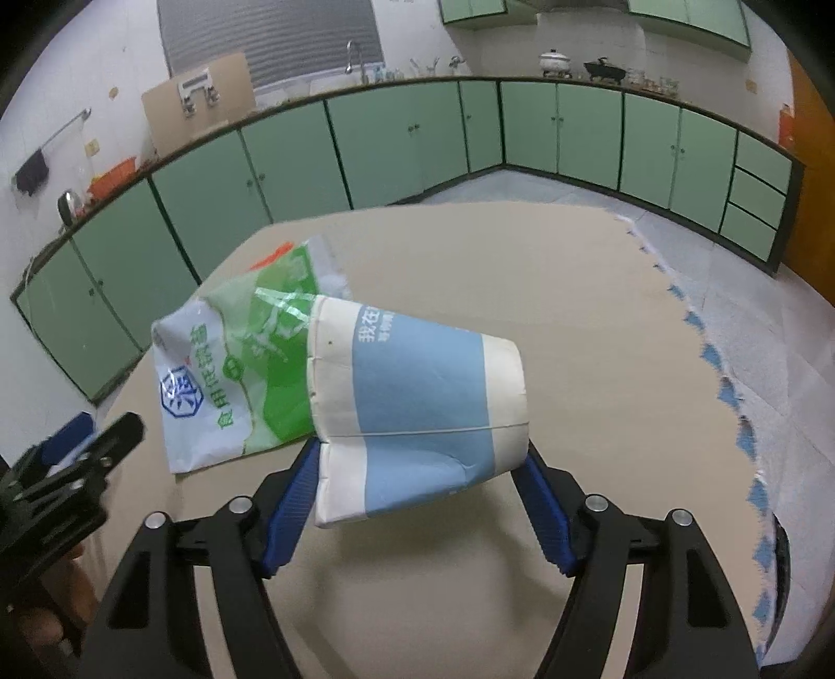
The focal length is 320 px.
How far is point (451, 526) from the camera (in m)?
0.134
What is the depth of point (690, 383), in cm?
15.3
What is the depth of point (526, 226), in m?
0.316
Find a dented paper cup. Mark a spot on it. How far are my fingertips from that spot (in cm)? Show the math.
Where the fingertips would meet: pixel (420, 443), depth ≈ 12.9 cm
Dented paper cup: pixel (418, 413), depth ≈ 10.0 cm
Forward = object depth - fingertip depth = 10.0 - 12.9 = -2.9 cm
Right of the fingertips ≈ -0.1 cm
Down from the fingertips ≈ -1.8 cm
Total distance = √(forward² + right² + down²) = √((-2.9)² + (-0.1)² + (-1.8)²) = 3.4 cm
